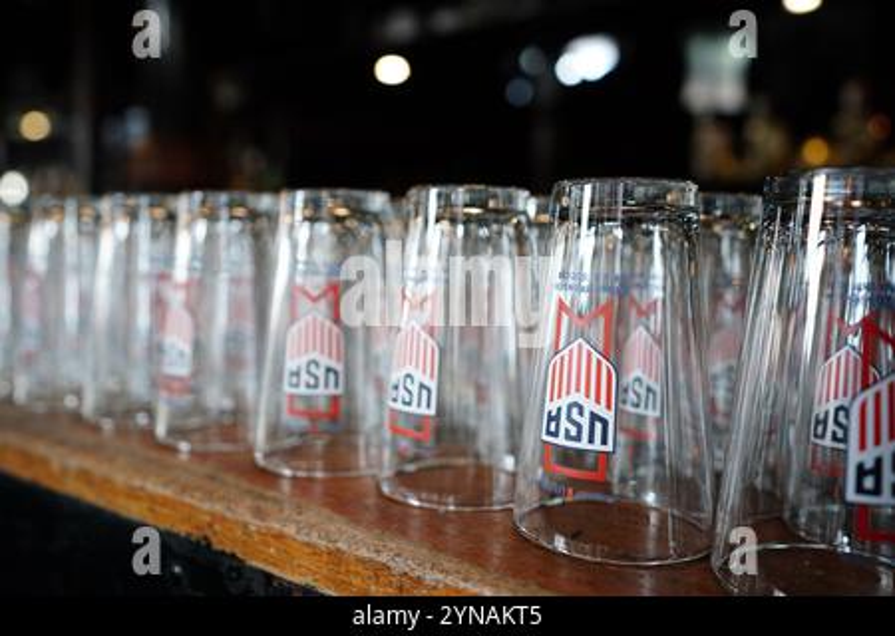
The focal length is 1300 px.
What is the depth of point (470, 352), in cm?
59.2
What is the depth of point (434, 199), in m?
0.574
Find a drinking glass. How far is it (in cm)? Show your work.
Pixel: (617, 378)
Endpoints: (613, 561), (625, 179)
Apparent size = √((625 − 613)² + (561 − 179)²) = 382 px
True size ≈ 15.3 cm
Distance from the camera = focal length × true size ÷ apparent size = 1300 × 15.3 ÷ 382 = 52.1 cm
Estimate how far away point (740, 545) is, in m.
0.488
